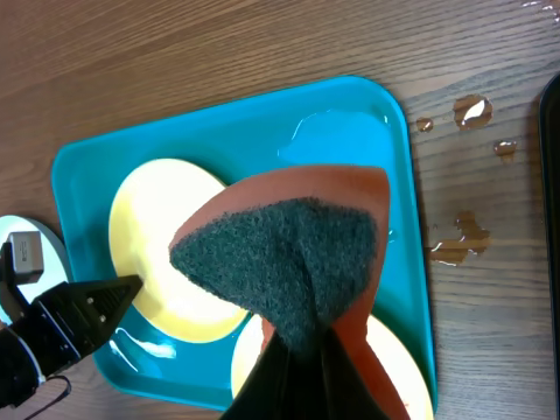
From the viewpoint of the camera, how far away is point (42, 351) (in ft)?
1.084

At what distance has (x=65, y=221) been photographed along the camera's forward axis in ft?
1.533

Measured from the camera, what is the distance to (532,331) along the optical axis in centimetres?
26.4

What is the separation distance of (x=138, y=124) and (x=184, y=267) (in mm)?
350

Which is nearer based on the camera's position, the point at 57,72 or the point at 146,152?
the point at 146,152

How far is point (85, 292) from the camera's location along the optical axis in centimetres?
37.2

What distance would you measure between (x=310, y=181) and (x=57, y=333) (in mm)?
334

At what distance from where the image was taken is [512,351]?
0.273 m

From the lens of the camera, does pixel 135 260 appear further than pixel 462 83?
Yes

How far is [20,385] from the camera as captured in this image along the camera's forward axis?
0.317 meters

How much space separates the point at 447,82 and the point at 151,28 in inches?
11.21

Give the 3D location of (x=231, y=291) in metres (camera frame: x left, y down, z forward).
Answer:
(0.011, 0.019, 0.091)

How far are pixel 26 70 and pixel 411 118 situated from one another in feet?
1.514

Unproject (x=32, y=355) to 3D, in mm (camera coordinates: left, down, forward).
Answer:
(205, 120, 325)

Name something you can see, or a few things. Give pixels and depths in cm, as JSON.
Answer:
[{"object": "orange sponge", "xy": [282, 252], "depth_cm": 8.7}]

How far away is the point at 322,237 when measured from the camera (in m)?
0.087

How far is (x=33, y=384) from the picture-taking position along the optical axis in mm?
326

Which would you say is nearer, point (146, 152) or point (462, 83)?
point (462, 83)
